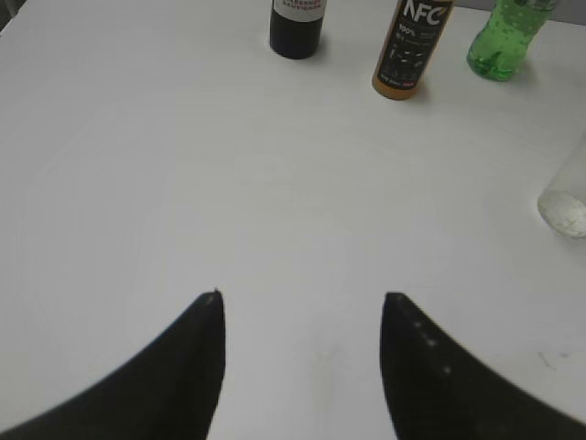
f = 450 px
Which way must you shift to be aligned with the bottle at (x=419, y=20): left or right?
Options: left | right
right
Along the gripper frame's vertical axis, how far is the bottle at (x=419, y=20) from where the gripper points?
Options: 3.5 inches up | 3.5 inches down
3.5 inches up
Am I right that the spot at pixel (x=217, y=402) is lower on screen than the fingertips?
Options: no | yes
yes
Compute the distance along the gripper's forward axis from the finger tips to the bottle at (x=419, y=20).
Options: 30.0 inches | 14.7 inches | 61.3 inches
14.7 inches
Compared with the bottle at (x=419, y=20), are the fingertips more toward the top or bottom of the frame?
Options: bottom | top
bottom
